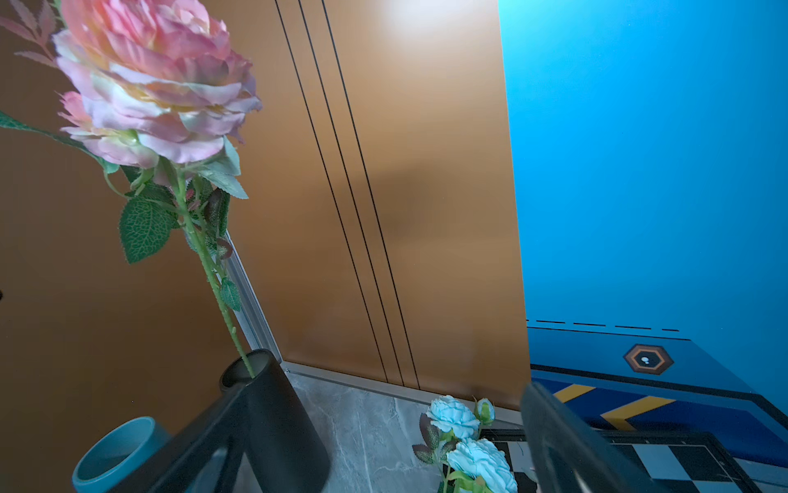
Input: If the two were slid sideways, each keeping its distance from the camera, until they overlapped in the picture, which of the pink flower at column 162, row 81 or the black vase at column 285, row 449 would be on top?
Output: the pink flower
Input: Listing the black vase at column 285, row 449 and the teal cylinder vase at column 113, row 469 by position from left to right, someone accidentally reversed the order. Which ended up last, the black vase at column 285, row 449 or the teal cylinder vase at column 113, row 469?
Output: the teal cylinder vase
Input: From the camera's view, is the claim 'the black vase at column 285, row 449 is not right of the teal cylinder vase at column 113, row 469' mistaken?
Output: yes
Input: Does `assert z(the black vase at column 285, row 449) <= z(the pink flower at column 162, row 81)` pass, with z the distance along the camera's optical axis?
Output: no
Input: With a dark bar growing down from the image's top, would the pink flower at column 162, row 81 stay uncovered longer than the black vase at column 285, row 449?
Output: no
